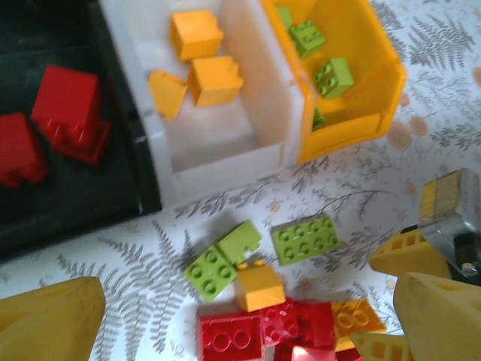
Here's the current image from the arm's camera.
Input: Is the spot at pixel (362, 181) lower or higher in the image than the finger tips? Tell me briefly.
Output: In the image, the spot at pixel (362, 181) appears higher than the finger tips.
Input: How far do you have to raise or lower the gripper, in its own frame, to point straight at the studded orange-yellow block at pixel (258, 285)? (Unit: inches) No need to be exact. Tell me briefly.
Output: It's 4 inches down.
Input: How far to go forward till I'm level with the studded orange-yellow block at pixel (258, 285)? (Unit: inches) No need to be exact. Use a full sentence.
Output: The along-axis distance from the fingertips to the studded orange-yellow block at pixel (258, 285) works out to 4 inches.
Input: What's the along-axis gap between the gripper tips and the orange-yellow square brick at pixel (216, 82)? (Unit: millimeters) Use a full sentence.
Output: In the gripper's forward direction, the gap from the tips to the orange-yellow square brick at pixel (216, 82) measures 203 millimeters.
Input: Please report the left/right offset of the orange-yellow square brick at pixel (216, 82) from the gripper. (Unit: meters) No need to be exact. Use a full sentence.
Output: The lateral shift required before the jaws line up with the orange-yellow square brick at pixel (216, 82) is 0.03 meters left.
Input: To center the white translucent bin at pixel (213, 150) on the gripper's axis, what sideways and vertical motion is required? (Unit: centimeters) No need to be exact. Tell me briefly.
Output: Move 3 centimeters left and 2 centimeters down.
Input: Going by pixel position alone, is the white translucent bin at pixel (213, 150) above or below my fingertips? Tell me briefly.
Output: In the picture, the white translucent bin at pixel (213, 150) is above the fingertips.
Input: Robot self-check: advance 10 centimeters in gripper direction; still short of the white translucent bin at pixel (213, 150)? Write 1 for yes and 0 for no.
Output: 1
